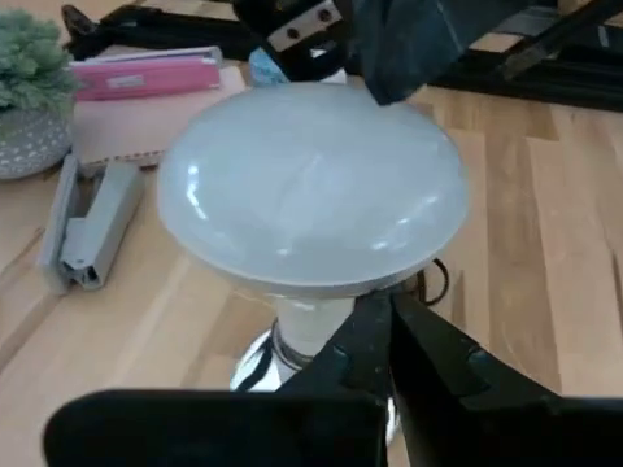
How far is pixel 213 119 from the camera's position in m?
0.13

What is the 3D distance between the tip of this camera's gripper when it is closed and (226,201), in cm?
4.9

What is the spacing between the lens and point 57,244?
0.969 feet

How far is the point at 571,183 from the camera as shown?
0.38 metres

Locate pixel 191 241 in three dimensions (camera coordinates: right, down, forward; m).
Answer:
(-0.031, 0.002, 0.111)

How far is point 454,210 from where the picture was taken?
112 millimetres

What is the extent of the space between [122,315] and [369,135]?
0.24m

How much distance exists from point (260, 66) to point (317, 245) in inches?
15.79

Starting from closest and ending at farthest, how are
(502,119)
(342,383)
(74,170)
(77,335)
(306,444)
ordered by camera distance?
(306,444) < (342,383) < (77,335) < (74,170) < (502,119)

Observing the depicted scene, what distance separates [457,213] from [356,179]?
29 millimetres

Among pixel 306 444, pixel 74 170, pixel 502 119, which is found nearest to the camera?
pixel 306 444

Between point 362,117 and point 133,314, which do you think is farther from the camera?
point 133,314

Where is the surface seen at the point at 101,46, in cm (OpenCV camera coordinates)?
(-27.2, -24.4, 56.2)

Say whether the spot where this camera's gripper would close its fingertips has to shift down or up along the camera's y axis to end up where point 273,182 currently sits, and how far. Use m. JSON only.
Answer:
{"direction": "up", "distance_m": 0.034}

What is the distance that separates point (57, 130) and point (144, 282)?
0.571 ft

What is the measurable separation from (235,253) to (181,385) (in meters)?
0.18

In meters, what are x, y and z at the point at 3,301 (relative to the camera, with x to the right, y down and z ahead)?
(-0.213, 0.047, 0.301)

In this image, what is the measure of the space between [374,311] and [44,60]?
367mm

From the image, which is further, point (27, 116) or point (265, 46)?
point (27, 116)

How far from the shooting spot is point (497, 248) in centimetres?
32.4

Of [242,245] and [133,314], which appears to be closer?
[242,245]

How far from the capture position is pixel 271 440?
0.114 feet

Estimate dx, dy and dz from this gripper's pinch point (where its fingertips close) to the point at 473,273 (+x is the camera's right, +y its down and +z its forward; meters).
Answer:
(0.104, 0.009, 0.199)

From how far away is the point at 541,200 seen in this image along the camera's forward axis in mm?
359

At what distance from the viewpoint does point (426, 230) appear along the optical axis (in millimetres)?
108

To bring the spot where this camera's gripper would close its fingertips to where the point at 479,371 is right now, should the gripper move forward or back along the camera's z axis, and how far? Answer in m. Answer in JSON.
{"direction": "back", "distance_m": 0.047}

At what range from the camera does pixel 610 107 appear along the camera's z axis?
455mm
